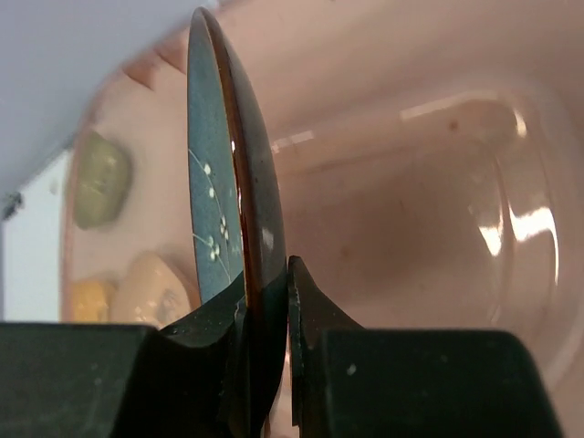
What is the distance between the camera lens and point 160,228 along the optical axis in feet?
1.63

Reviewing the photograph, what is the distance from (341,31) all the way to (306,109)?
83 mm

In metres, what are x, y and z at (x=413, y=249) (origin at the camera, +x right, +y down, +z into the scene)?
(0.101, 0.021, 0.298)

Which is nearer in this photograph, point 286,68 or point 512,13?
point 512,13

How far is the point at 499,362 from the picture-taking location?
0.107 feet

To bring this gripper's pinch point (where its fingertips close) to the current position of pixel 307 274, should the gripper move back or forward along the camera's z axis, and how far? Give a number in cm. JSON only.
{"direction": "back", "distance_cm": 2.7}

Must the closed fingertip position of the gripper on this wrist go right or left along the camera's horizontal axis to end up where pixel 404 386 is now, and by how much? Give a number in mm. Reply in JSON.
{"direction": "right", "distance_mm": 16}

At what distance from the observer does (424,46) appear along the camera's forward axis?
30.8 cm

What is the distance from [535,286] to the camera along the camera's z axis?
248mm

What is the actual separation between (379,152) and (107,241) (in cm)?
46.2

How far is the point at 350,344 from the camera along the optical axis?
0.03 m

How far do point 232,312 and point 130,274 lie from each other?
1.444 ft

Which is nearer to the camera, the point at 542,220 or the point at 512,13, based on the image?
the point at 542,220

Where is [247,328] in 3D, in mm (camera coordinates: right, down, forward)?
(-11, 26, 90)

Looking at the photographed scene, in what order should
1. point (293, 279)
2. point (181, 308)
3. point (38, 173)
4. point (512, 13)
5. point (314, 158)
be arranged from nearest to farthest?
point (293, 279), point (512, 13), point (314, 158), point (181, 308), point (38, 173)

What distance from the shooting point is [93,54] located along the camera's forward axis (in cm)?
55.2

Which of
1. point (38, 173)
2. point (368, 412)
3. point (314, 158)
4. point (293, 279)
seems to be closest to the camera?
point (368, 412)

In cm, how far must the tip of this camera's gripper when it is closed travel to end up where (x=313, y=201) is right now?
21.4

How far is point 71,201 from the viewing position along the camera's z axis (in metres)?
0.60

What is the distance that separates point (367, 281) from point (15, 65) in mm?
613

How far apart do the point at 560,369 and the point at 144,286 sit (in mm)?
459

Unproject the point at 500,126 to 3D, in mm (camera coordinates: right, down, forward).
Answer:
(158, -74, 269)

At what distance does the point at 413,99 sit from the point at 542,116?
0.320ft

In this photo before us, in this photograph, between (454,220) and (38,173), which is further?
(38,173)

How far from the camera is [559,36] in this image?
0.25 m

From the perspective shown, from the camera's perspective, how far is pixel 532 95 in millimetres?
258

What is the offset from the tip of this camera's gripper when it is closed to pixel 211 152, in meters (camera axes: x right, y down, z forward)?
(-0.042, -0.060, 0.065)
